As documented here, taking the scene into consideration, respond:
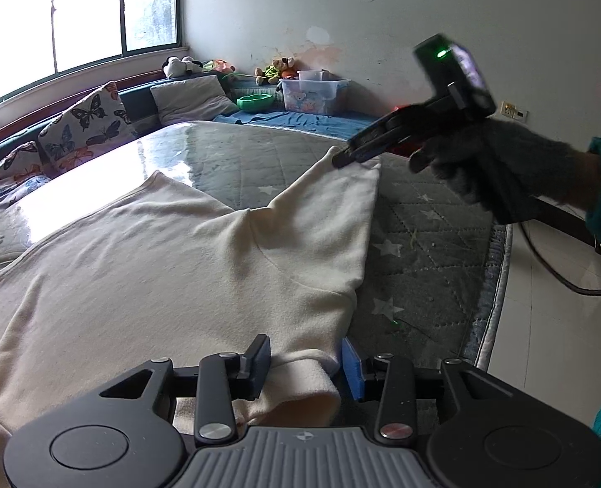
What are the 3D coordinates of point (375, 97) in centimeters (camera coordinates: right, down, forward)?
(50.2, -101.1, 189.9)

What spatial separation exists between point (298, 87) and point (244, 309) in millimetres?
2060

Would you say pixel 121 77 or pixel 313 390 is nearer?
pixel 313 390

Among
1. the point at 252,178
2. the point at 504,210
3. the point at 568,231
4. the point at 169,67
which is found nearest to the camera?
the point at 504,210

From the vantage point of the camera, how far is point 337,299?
189 millimetres

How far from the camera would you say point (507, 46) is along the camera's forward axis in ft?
3.954

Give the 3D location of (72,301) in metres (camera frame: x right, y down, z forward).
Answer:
(-0.186, 0.043, 0.198)

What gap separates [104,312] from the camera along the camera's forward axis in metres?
0.190

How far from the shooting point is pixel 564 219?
4.947 ft

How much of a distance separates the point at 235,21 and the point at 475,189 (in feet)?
9.242

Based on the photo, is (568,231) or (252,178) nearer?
(252,178)

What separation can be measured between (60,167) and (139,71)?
1.476 meters

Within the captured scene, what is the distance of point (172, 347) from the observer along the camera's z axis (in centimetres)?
16.8

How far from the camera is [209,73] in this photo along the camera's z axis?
221.3 centimetres

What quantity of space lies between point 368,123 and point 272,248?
1768mm

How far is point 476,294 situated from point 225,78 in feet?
8.676

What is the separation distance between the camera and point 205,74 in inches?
85.34

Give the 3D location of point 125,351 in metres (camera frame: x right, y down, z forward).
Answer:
(-0.110, 0.066, 0.163)

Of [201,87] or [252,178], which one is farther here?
[201,87]

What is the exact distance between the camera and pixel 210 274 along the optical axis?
0.219m

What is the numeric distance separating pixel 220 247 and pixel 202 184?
0.517 ft

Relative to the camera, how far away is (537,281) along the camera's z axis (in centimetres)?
121.2

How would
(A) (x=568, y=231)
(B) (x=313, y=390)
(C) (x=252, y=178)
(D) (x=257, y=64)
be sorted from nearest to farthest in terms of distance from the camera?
(B) (x=313, y=390) < (C) (x=252, y=178) < (A) (x=568, y=231) < (D) (x=257, y=64)
